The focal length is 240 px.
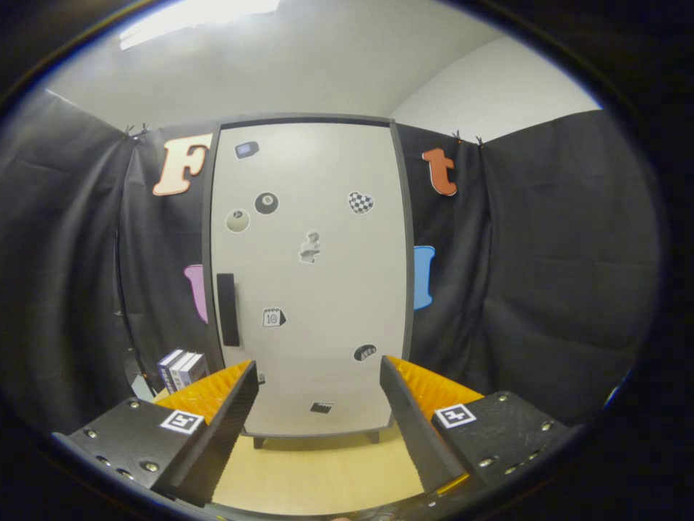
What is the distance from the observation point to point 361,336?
436 millimetres

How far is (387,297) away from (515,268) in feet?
2.910

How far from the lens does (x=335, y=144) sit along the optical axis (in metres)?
0.418

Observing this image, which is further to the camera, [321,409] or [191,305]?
[191,305]

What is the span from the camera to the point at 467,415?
0.223 feet

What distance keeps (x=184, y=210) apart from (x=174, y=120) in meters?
1.858

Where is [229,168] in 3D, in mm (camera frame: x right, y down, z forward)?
(-217, -204, 381)

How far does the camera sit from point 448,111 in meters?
1.317

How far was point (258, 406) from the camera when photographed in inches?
15.99

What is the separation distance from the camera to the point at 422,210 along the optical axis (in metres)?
0.984

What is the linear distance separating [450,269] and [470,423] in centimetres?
105.9

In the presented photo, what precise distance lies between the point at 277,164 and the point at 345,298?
314 millimetres

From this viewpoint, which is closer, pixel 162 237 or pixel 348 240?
pixel 348 240

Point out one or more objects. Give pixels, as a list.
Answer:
- worktop (314, 471)

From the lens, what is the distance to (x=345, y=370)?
0.435 meters

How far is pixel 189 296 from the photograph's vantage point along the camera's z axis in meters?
0.782

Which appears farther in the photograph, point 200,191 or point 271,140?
point 200,191

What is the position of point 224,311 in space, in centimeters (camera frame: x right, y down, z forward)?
(-20.6, 9.9, 35.5)
